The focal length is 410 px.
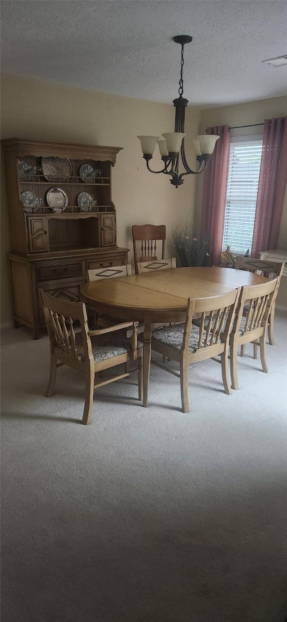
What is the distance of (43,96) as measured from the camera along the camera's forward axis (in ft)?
13.7

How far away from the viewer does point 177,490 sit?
2.10m

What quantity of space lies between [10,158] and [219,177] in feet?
9.36

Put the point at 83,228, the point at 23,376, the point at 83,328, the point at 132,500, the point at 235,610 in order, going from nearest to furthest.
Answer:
1. the point at 235,610
2. the point at 132,500
3. the point at 83,328
4. the point at 23,376
5. the point at 83,228

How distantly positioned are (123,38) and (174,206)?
301 cm

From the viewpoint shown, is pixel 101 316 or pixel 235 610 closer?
pixel 235 610

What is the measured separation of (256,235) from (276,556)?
13.5 feet

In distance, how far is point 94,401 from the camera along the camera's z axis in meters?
2.96

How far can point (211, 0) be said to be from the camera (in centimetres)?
234

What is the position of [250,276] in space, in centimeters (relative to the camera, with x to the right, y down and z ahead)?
(94, -30, 360)

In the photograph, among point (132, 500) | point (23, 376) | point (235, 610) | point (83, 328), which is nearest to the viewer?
point (235, 610)

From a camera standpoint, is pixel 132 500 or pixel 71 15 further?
pixel 71 15

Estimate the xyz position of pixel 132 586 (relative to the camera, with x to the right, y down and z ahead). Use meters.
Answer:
(-0.04, 1.07, 1.59)

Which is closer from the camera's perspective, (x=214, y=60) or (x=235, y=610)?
(x=235, y=610)

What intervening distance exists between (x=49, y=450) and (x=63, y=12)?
265 cm

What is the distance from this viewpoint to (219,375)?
3426 millimetres

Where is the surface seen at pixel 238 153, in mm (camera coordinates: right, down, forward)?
(1254, -2087, 5398)

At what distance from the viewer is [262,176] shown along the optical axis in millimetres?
5031

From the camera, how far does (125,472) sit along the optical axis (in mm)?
2225

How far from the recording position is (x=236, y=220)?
18.5 ft

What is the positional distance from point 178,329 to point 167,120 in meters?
3.49

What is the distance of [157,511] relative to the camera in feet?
6.45

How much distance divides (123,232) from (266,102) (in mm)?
2331
